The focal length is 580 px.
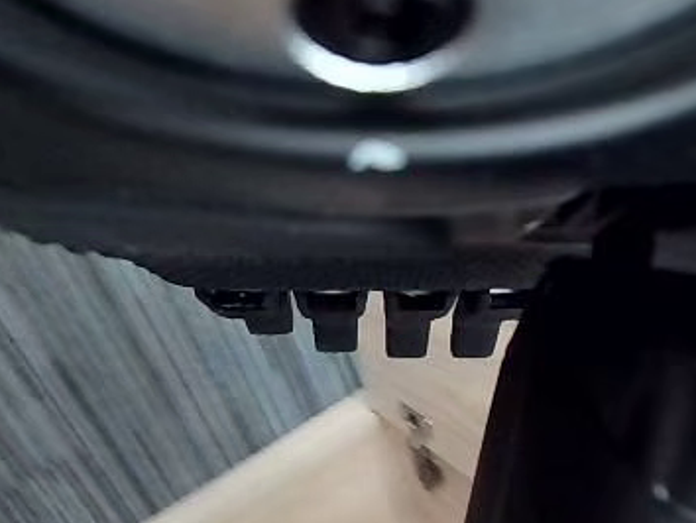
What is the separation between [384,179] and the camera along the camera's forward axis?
0.05 m

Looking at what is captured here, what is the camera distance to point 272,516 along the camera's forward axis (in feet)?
1.88

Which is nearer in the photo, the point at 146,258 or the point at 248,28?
the point at 248,28

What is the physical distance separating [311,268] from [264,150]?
0.04m

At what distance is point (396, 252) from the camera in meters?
0.07

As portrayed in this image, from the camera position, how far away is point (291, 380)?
0.62 meters

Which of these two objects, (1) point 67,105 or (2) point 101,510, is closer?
(1) point 67,105

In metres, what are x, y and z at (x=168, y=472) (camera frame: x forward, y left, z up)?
(0.586, 0.185, -0.216)

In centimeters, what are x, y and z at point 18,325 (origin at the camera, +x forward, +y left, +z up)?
(50.4, 27.4, -5.5)

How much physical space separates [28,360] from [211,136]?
1.770 feet

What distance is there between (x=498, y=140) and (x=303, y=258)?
36mm

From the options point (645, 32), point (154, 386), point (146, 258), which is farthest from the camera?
point (154, 386)

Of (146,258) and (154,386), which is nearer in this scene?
(146,258)

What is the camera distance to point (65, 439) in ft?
1.76

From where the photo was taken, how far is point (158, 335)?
55.6cm

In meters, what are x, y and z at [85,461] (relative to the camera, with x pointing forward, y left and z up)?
(0.549, 0.250, -0.189)

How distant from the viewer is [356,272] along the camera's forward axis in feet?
0.28

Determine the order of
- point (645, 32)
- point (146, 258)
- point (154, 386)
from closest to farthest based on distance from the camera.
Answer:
point (645, 32) → point (146, 258) → point (154, 386)

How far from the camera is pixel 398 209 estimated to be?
5.5 centimetres

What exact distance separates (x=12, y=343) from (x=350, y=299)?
1.535 ft

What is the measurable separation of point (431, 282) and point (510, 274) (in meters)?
0.01

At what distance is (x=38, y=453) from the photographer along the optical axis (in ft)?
1.74
